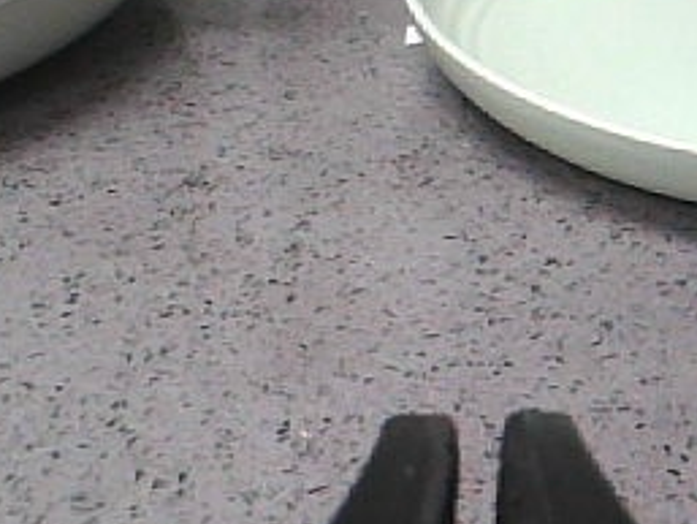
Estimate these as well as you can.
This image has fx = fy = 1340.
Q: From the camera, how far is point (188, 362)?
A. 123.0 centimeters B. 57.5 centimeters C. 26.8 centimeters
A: C
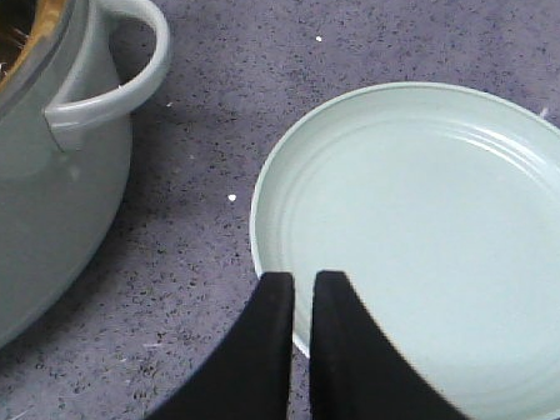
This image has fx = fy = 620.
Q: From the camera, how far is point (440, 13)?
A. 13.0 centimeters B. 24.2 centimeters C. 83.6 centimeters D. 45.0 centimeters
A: D
